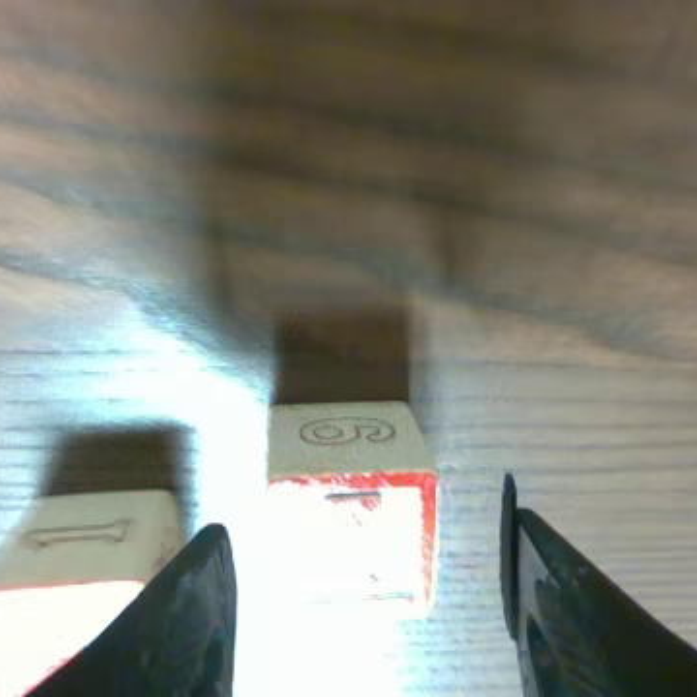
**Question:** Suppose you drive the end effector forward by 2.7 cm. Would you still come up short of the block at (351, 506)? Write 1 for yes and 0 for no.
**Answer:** 0

